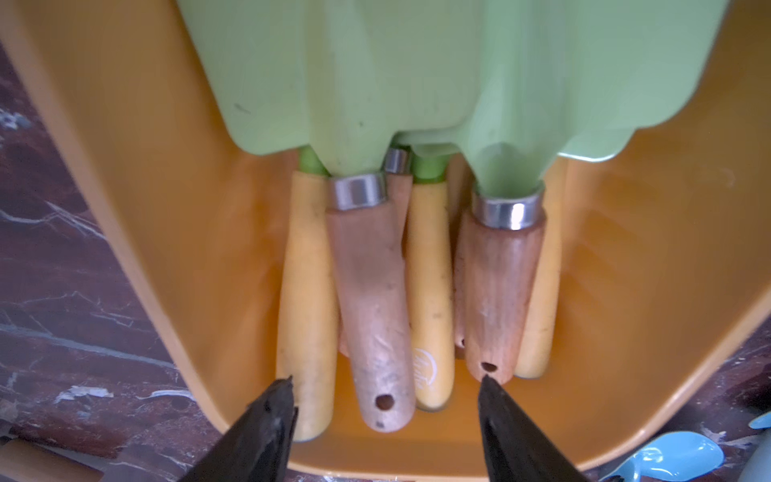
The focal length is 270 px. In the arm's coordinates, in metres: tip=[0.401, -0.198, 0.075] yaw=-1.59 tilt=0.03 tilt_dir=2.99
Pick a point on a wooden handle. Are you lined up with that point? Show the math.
Wooden handle: pixel (368, 266)
Spot straight below the gripper: (384, 392)
Error right in the picture ≈ -0.005 m
Error up in the picture ≈ 0.045 m
Picture right, in the arm's axes = (cos(yaw), sin(yaw)) = (cos(-1.59), sin(-1.59)) = (-0.019, -1.000)
Picture up, in the arm's axes = (-sin(yaw), cos(yaw)) = (1.000, -0.019)
Move = error right × picture right + error up × picture up = -0.005 × (-0.019, -1.000) + 0.045 × (1.000, -0.019) = (0.045, 0.004) m
New position = tip + move = (0.401, -0.198) + (0.045, 0.004) = (0.446, -0.194) m
Length of the move = √(0.045² + 0.004²) = 0.045 m
Lined up (within 0.02 m)? 0.045 ≥ 0.02, so no
